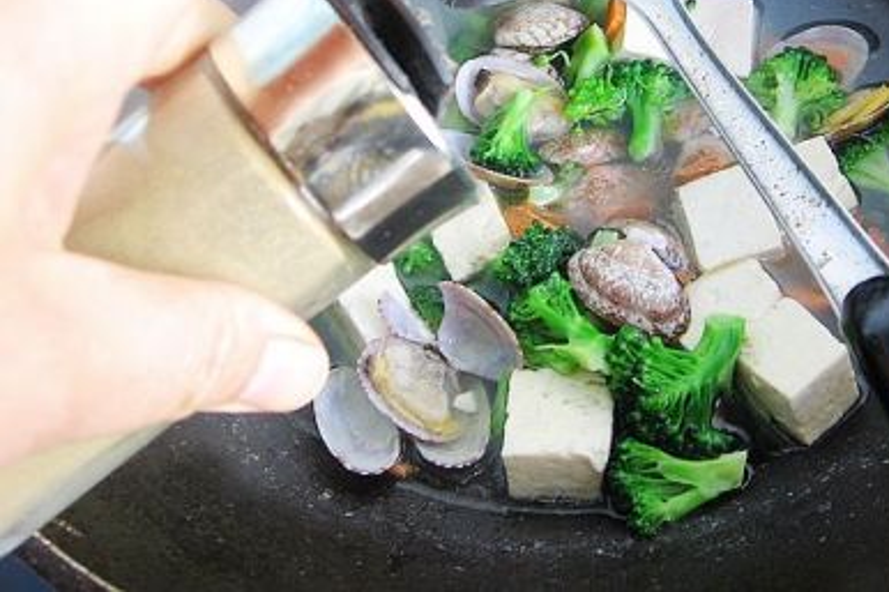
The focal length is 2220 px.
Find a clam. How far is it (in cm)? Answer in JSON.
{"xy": [629, 286], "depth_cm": 53.9}
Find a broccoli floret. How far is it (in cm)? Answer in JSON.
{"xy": [666, 484], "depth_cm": 53.3}
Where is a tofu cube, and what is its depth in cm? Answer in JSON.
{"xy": [745, 210], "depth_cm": 55.9}
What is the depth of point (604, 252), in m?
0.542
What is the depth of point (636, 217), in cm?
57.4
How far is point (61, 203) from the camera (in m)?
0.394
